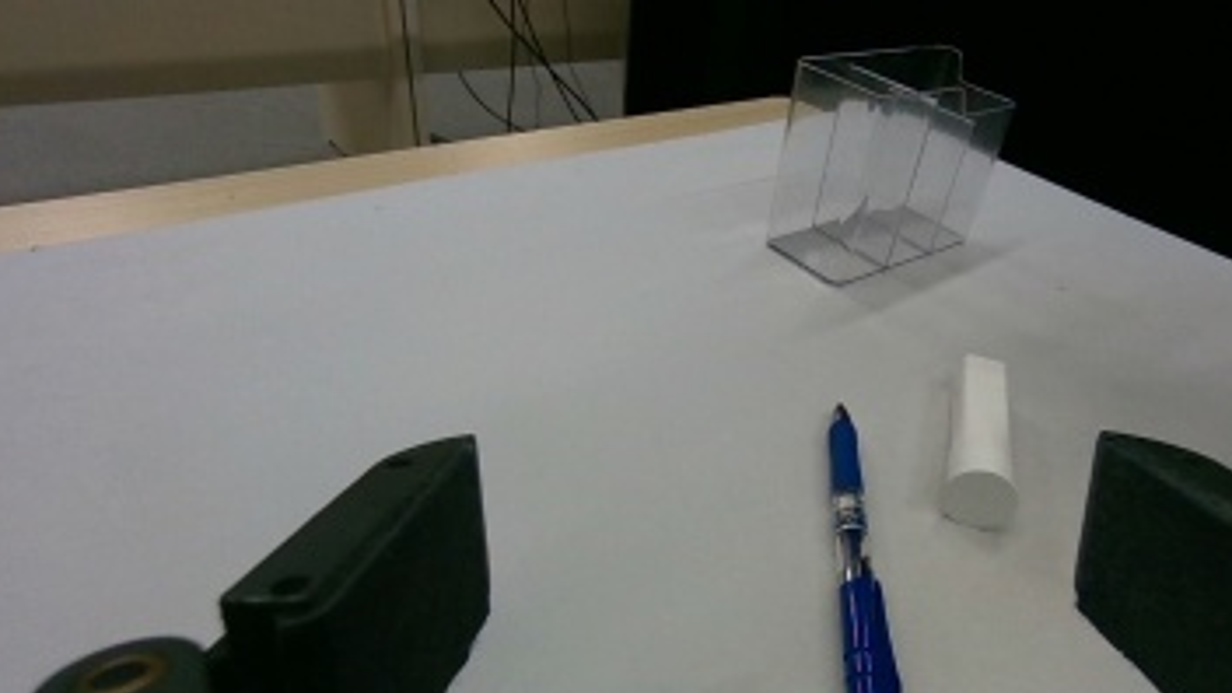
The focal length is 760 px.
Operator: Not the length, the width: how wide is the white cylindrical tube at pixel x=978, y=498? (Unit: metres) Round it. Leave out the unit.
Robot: 0.02
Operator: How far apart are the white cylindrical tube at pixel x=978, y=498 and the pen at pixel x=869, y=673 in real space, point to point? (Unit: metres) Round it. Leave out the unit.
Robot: 0.09
